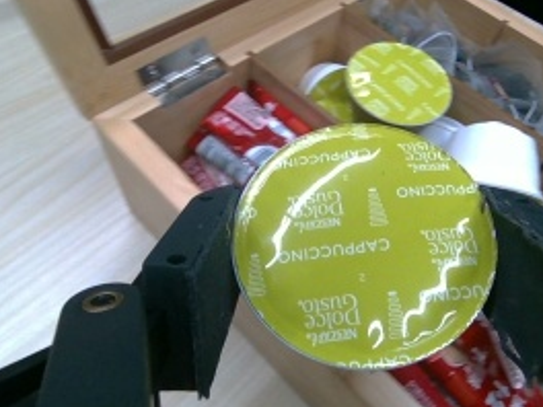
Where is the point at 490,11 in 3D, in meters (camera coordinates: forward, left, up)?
(0.258, -0.134, 0.118)

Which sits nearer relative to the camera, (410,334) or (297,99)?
(410,334)

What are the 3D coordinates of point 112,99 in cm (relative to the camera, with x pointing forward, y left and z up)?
(20.3, 6.9, 4.6)

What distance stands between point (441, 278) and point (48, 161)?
0.852 feet

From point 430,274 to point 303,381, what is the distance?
122mm

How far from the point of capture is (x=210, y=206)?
0.090 metres

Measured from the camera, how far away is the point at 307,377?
0.177 m

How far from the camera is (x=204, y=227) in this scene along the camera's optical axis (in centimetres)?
8.2

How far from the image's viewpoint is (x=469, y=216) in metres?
0.085

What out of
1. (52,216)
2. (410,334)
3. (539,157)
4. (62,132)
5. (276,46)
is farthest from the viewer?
(62,132)

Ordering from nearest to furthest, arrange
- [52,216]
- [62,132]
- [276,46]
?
[276,46], [52,216], [62,132]

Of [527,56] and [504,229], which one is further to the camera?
[527,56]

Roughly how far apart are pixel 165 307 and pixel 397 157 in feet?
0.173

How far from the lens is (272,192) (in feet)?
0.295

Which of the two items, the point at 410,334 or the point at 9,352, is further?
the point at 9,352

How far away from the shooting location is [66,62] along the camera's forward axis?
0.187 m

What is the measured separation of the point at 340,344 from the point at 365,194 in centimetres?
2.9

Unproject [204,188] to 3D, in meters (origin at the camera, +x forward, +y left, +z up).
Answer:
(0.220, 0.031, 0.008)

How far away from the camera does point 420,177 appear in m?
0.088

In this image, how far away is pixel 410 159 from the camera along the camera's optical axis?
90 millimetres

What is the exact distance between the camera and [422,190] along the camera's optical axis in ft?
0.285

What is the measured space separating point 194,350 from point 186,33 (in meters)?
0.174

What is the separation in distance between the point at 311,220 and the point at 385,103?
0.141m
